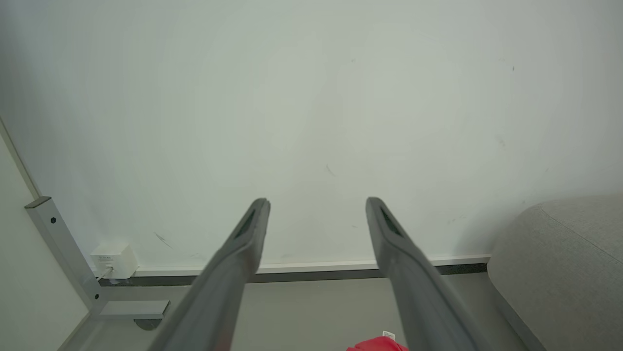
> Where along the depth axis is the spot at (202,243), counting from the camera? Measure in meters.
0.638 m.
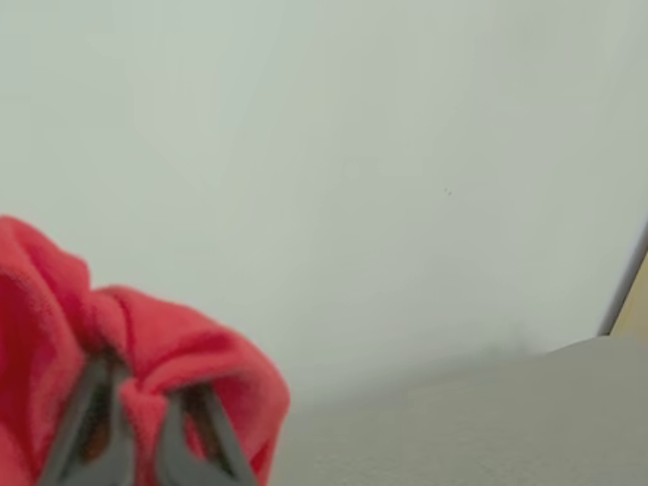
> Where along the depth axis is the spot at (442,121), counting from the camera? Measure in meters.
0.933 m.
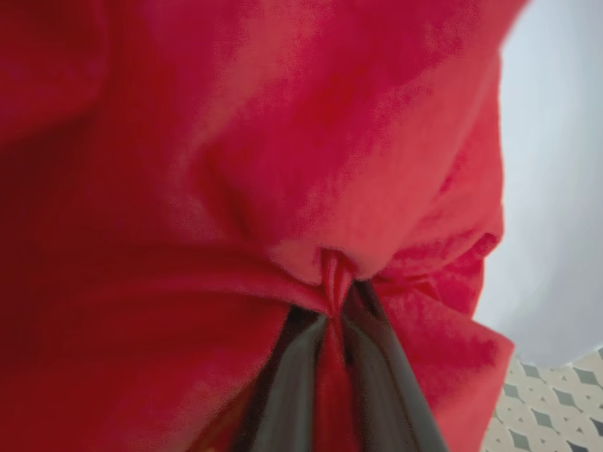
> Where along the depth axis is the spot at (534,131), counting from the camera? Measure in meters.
0.102 m.
